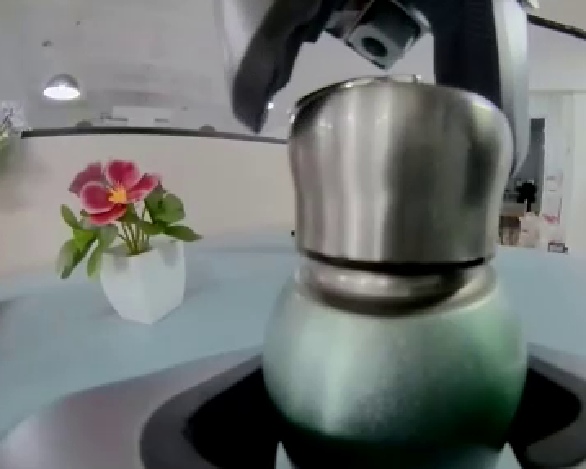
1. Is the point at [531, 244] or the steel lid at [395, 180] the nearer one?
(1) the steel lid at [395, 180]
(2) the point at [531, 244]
1
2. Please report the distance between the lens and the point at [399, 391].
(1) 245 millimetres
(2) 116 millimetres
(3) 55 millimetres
3
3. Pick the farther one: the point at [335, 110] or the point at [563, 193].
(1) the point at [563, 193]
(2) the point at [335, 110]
1
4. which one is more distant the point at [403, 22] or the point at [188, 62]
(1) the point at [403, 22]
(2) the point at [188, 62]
2
